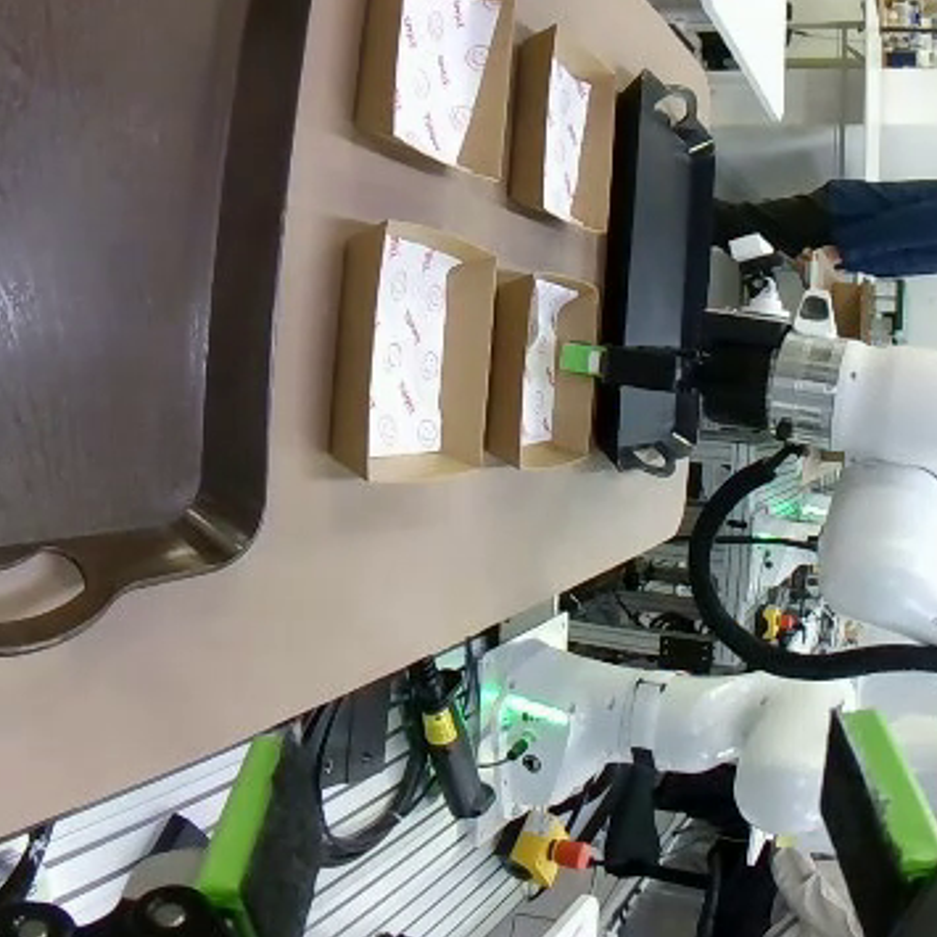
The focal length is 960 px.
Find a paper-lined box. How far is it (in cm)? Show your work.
Location: (410, 397)
Endpoints: (403, 478), (423, 228)
Span in the image = sqrt((423 - 403)^2 + (478 - 228)^2) = 251 px
True span: about 15.7 cm
Depth = focal length * true span / span in the image = 960 * 15.7 / 251 = 60.0 cm
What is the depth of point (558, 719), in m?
1.045
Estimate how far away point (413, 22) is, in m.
0.547
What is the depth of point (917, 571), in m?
0.632
